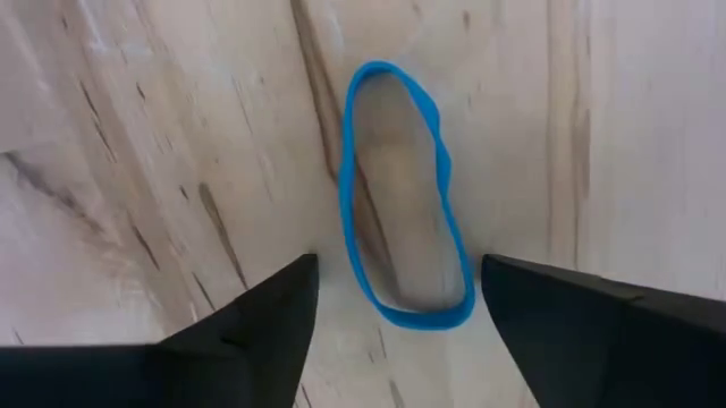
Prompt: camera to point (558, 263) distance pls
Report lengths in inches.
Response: 4.3 inches, roughly.

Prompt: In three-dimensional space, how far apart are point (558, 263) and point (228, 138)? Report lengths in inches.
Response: About 4.0 inches apart.

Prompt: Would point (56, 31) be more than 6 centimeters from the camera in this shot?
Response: yes

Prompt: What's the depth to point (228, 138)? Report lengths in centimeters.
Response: Approximately 9.5 centimeters.

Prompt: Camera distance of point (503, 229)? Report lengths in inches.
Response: Looks like 4.1 inches.

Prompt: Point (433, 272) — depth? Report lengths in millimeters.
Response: Depth: 109 millimeters.

